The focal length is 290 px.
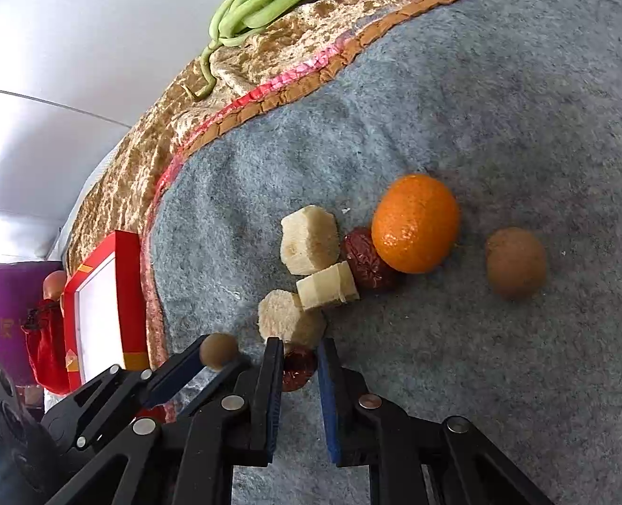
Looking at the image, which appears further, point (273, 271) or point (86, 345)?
point (86, 345)

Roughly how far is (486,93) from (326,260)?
0.323ft

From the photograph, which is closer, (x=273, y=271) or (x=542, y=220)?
(x=542, y=220)

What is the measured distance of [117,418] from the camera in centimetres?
11.7

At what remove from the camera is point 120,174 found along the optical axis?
0.876 feet

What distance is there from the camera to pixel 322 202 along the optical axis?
5.39 inches

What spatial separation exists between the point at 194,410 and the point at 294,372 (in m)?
0.06

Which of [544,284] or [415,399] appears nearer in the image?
[544,284]

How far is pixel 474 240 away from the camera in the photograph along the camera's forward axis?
0.10 metres

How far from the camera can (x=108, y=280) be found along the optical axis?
0.28m

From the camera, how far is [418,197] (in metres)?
0.09

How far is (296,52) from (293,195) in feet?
0.35

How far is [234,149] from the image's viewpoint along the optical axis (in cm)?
16.2

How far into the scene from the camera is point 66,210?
0.45 metres

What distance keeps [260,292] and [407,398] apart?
0.305 feet

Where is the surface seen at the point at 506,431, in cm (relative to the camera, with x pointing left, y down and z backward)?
(-7.4, 6.4, -7.4)

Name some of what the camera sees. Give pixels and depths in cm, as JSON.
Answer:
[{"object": "red date", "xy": [299, 367], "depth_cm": 11.8}]

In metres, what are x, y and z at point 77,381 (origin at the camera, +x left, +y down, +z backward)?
(0.365, 0.198, -0.312)
